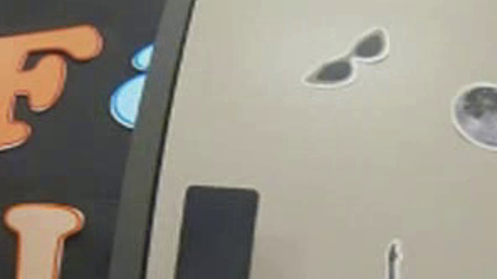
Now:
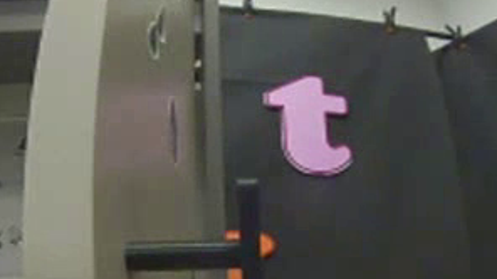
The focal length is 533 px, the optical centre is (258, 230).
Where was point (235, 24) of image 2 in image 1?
out of view
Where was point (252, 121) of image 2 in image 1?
out of view
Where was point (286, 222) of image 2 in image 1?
out of view
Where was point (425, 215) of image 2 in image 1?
out of view
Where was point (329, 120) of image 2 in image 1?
out of view
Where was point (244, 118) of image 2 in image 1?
out of view
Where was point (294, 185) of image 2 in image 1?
out of view
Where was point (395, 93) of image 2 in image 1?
out of view
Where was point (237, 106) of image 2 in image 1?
out of view
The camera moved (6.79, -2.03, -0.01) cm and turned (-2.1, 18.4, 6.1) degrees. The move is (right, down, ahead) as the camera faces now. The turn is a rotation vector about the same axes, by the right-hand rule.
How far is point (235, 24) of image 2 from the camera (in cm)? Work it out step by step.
In image 1: out of view, so can't triangulate
Depth by eye ≈ 112.1 cm
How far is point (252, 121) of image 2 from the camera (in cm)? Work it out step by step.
In image 1: out of view, so can't triangulate
Depth by eye ≈ 108.5 cm
